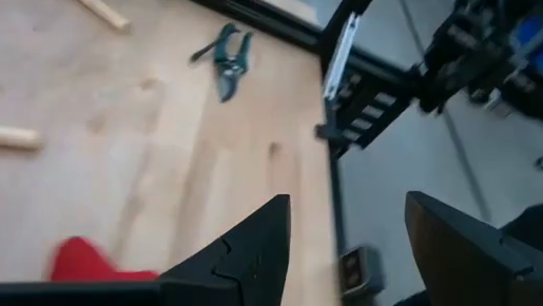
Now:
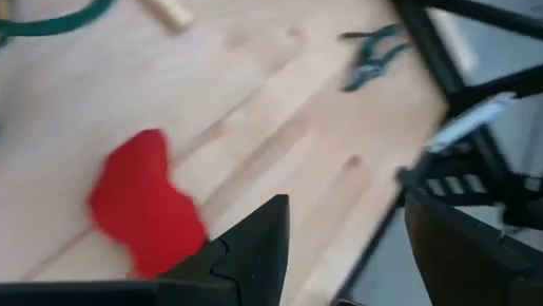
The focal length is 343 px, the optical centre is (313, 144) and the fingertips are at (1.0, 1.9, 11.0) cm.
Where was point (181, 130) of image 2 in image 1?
[103, 225]
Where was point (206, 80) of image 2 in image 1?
[93, 172]
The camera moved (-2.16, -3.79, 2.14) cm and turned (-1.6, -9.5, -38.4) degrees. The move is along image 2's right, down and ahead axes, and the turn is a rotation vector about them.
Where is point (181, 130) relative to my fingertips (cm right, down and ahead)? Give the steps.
In image 1: (103, 225)
Lens distortion: small
Without the rotation = (103, 225) rotated by (1.6, 9.5, 38.4) degrees = (170, 92)
Shift in y = 92 - 130 = -38 px
Pixels from centre = 92 - 144 = -52 px
Depth = (focal length * move down - pixels from centre * move ahead) / shift = (343 * (-3.79) - (-52) * 2.14) / (-38) = (-1299.97 - (-111.28)) / (-38) = -1188.69 / (-38) = 31.3 cm
Right of the camera = (x - centre x) * depth / focal length = (181 - 313) * 31.3 / 343 = -12.0 cm
Down from the camera = (y - centre y) * depth / focal length = (130 - 144) * 31.3 / 343 = -1.3 cm
Offset = (right, down, depth) - fingertips = (-12.0, -1.3, 31.3) - (1.0, 1.9, 11.0) = (-13.0, -3.2, 20.3) cm
Between the fingers? no
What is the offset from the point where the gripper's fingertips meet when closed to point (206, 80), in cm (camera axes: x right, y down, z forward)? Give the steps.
In image 1: (93, 172)
Lens distortion: small
Without the rotation = (93, 172) rotated by (1.6, 9.5, 38.4) degrees = (192, 47)
Shift in y = 47 - 80 = -33 px
Pixels from centre = 47 - 144 = -97 px
Depth = (focal length * move down - pixels from centre * move ahead) / shift = (343 * (-3.79) - (-97) * 2.14) / (-33) = (-1299.97 - (-207.58)) / (-33) = -1092.39 / (-33) = 33.1 cm
Right of the camera = (x - centre x) * depth / focal length = (206 - 313) * 33.1 / 343 = -10.3 cm
Down from the camera = (y - centre y) * depth / focal length = (80 - 144) * 33.1 / 343 = -6.2 cm
Offset = (right, down, depth) - fingertips = (-10.3, -6.2, 33.1) - (1.0, 1.9, 11.0) = (-11.3, -8.1, 22.1) cm
Between the fingers? no
